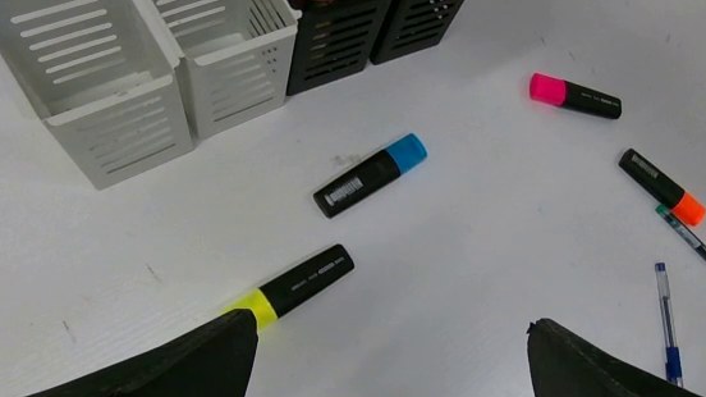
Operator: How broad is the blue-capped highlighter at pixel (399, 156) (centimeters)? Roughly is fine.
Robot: around 3 cm
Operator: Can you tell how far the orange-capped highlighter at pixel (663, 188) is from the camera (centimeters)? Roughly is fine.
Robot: around 52 cm
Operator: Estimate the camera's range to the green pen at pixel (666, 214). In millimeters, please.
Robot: around 521 mm
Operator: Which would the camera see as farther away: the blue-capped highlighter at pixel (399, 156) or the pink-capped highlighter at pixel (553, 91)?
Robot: the pink-capped highlighter
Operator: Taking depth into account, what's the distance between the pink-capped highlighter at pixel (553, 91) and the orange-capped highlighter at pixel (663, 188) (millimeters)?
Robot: around 153 mm
